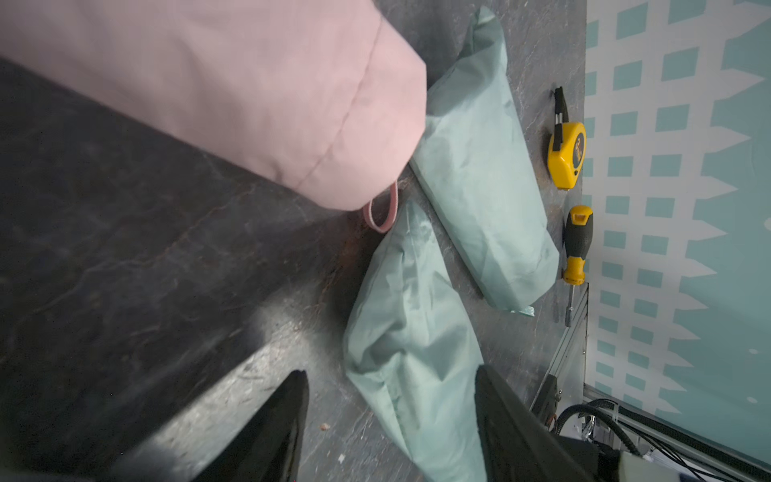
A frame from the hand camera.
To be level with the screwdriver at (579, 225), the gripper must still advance 262 mm.
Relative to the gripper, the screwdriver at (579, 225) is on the right.
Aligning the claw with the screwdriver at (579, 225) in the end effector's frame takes 253 mm right and 64 mm down.
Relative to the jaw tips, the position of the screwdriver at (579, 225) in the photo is higher.
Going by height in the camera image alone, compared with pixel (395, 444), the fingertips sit higher.
